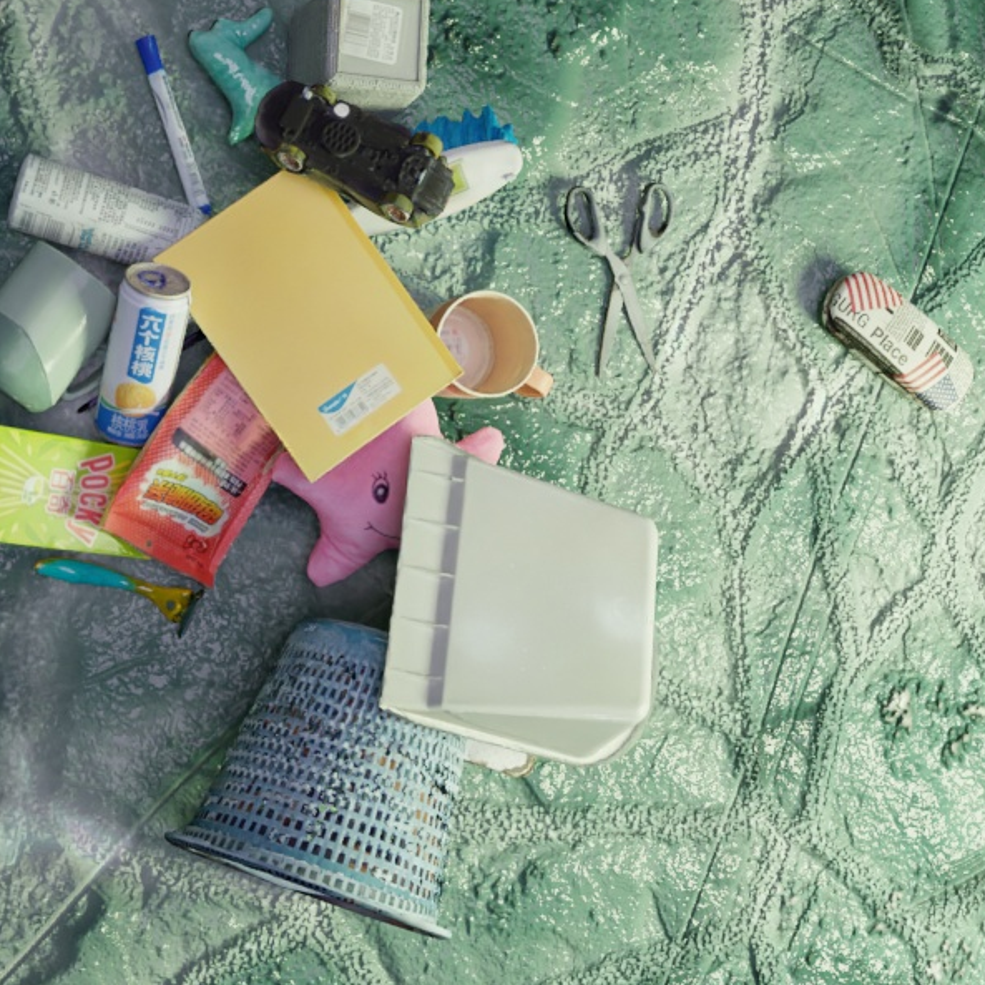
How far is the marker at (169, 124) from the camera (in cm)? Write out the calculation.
Edge pixels: (143, 35), (202, 214)
Real span parallel to the image plane ≈ 14.8 cm
Apparent span = √((202 − 143)² + (214 − 35)²) = 188 px
Focal length ≈ 1520 px
Depth = focal length × real span / apparent span = 1520 × 14.8 / 188 = 119.7 cm
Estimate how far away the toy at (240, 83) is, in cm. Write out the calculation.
Edge pixels: (193, 30), (241, 141)
Real span parallel to the image plane ≈ 9.6 cm
Apparent span = √((241 − 193)² + (141 − 30)²) = 121 px
Depth = focal length × real span / apparent span = 1520 × 9.6 / 121 = 120.6 cm
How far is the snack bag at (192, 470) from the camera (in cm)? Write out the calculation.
Edge pixels: (221, 357), (118, 538)
Real span parallel to the image plane ≈ 16.1 cm
Apparent span = √((221 − 118)² + (538 − 357)²) = 208 px
Depth = focal length × real span / apparent span = 1520 × 16.1 / 208 = 117.7 cm
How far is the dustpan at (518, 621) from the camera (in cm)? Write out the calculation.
Edge pixels: (414, 440), (618, 751)
Real span parallel to the image plane ≈ 29.2 cm
Apparent span = √((618 − 414)² + (751 − 440)²) = 372 px
Depth = focal length × real span / apparent span = 1520 × 29.2 / 372 = 119.3 cm
